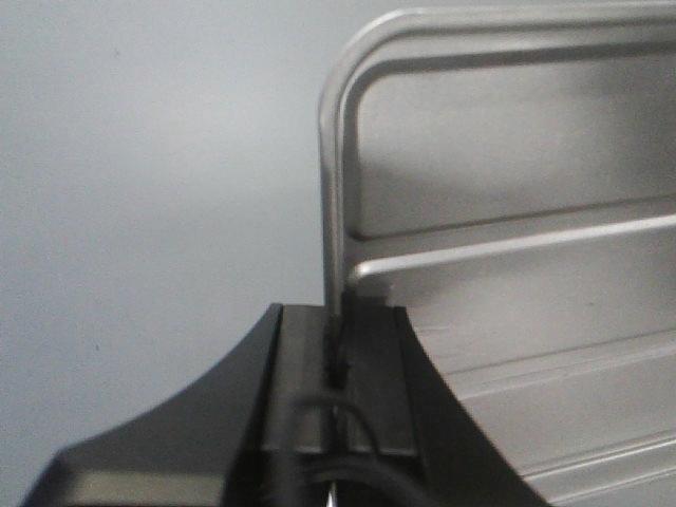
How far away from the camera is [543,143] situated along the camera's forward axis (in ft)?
0.448

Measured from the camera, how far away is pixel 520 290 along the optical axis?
15.1 cm

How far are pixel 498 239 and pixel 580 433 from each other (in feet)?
0.301

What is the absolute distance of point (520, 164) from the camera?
137mm

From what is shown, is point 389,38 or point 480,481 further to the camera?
point 389,38

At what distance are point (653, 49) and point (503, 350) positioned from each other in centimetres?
9.0

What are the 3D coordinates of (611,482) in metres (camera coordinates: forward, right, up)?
(0.189, 0.102, -0.090)

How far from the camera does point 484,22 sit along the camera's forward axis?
0.113 meters

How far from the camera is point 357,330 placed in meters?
0.108

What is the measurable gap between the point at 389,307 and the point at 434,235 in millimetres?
26

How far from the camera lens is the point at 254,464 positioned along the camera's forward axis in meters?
0.074

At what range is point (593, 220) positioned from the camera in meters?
0.143

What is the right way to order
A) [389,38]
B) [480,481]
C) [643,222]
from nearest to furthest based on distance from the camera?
[480,481] → [389,38] → [643,222]

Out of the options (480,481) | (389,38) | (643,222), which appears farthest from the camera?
(643,222)

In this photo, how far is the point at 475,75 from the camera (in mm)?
125

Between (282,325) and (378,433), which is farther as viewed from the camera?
(282,325)

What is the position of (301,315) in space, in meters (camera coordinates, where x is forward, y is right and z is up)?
(0.117, -0.005, -0.019)

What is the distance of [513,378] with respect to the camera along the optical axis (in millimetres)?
165

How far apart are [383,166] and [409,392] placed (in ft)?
0.183

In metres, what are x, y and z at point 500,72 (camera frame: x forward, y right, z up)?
(0.127, 0.042, 0.038)

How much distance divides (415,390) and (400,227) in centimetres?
5.1
